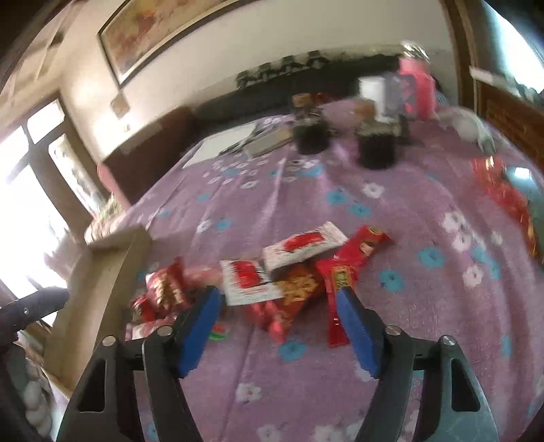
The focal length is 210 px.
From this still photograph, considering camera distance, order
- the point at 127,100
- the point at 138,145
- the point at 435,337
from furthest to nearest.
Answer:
the point at 127,100, the point at 138,145, the point at 435,337

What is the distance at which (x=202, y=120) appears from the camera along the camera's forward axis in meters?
1.443

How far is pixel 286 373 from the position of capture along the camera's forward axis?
0.412 ft

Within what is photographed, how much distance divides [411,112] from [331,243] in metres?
0.255

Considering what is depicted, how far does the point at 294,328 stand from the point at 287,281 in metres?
0.039

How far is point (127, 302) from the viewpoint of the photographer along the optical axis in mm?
215

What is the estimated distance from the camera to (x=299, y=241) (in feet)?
0.615

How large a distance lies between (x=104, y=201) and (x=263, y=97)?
2.878 meters

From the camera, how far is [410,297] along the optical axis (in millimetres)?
132

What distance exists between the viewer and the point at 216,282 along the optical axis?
6.78 inches

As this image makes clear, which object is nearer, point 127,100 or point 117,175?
point 117,175

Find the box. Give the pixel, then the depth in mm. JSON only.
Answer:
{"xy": [102, 271], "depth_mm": 285}

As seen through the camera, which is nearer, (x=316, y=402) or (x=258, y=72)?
(x=316, y=402)

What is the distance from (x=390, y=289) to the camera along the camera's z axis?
0.144m

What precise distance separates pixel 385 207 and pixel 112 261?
43.4 cm

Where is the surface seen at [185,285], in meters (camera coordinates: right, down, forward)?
(-0.080, 0.045, 0.167)

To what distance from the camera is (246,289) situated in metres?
0.152

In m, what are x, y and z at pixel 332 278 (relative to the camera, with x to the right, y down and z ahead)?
(0.039, 0.031, 0.144)
